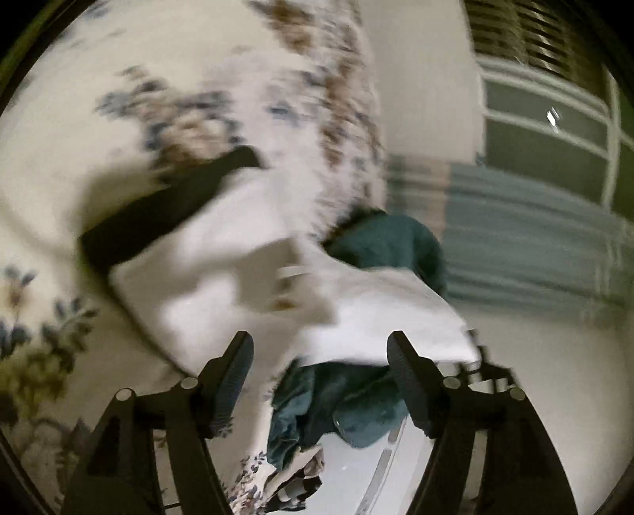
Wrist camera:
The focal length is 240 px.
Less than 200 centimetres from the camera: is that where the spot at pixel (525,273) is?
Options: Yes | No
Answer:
Yes
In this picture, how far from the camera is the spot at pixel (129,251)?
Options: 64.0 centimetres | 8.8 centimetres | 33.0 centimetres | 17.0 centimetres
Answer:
17.0 centimetres
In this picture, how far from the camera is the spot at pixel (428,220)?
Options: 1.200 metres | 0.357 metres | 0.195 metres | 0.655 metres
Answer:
1.200 metres
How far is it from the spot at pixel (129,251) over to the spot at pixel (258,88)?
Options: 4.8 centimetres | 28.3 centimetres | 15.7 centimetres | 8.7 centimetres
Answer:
28.3 centimetres
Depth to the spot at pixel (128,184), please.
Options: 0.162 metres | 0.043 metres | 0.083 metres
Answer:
0.162 metres
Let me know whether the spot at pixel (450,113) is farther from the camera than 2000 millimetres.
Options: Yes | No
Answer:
No
